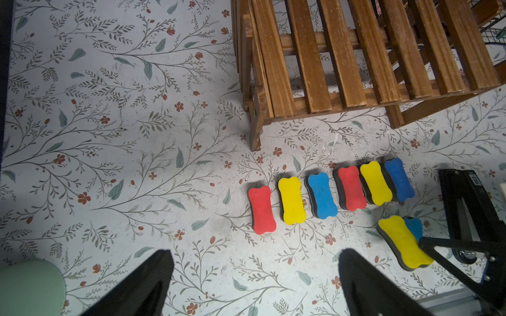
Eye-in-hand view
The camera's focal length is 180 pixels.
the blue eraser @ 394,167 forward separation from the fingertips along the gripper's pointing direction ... 21.0 cm.
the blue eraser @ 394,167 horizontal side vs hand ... Right.
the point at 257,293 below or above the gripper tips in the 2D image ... Below.
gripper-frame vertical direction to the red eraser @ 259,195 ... Down.
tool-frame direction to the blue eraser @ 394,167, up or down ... Down.
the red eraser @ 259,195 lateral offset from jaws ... Right by 1.1 cm.
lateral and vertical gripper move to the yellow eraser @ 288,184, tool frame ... Right by 6.1 cm, down by 8.3 cm.
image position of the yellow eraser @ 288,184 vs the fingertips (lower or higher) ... Higher.
